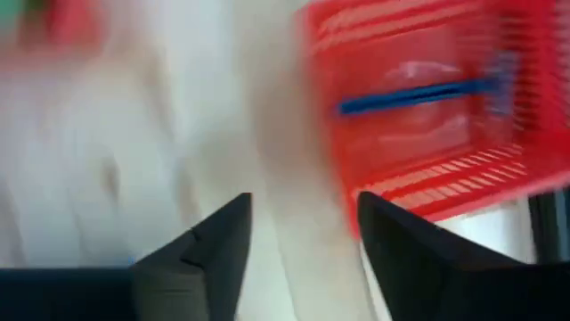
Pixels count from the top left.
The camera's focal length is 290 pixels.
Q: Along the gripper's own up/down axis, how far is the blue-handled razor at [414, 93] from the gripper's pointing line, in centimetres? Return JSON. Count up as positive.
A: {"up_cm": 2.9}
Q: Can you see if the blue-handled razor at [414, 93] is left of the fingertips? Return JSON.
A: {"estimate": false}
Q: Robot, how far forward along the approach axis is the blue-handled razor at [414, 93] from your fingertips, in centimetres? Return JSON.
A: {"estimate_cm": 10.2}
